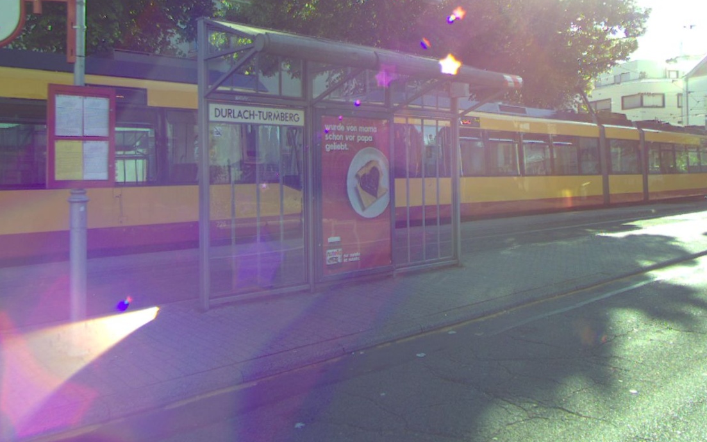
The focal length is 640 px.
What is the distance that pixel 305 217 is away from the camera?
6949 mm

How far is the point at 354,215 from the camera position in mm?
7426

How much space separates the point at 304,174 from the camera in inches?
276

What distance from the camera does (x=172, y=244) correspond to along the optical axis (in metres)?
11.3

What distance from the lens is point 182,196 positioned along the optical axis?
10884 millimetres

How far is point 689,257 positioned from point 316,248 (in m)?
6.71

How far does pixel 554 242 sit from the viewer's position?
11.5 m

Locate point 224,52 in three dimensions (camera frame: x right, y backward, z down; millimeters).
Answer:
(-1223, -5838, -1530)

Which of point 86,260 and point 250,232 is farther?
point 250,232

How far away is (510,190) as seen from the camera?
726 inches

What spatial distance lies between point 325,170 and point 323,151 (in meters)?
0.23

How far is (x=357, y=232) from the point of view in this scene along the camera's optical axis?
7.48 meters

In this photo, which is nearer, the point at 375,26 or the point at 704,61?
the point at 375,26

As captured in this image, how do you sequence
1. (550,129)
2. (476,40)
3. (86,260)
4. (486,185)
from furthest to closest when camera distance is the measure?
(476,40) > (550,129) > (486,185) > (86,260)

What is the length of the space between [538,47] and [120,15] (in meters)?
19.3

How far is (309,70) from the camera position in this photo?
687 cm

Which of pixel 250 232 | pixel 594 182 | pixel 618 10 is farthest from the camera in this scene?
pixel 618 10

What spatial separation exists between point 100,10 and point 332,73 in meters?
9.23

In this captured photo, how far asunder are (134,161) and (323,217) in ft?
15.0

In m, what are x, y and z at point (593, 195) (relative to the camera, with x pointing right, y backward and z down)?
(7.90, -22.07, -0.87)

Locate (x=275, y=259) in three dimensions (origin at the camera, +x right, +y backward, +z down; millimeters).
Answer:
(-1230, -10045, 572)

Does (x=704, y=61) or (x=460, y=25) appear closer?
(x=460, y=25)

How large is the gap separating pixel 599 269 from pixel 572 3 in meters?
20.3
